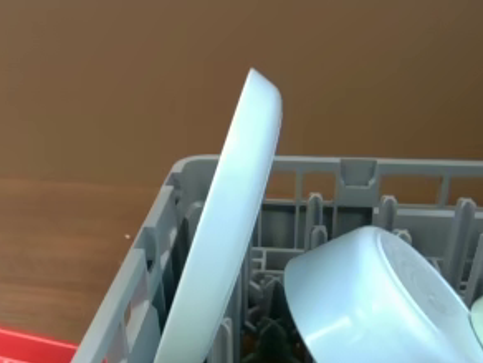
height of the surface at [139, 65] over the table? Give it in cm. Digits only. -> 14.5
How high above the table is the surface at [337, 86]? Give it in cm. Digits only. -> 12.4
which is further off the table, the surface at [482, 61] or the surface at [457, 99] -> surface at [482, 61]
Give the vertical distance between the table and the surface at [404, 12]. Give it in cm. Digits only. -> 19.8
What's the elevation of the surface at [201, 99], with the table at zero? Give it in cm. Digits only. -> 10.8
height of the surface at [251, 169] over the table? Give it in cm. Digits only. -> 17.8
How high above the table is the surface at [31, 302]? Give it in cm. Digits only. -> 0.0
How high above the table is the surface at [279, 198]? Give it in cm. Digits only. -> 6.7
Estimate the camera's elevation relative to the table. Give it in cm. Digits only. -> 26.5
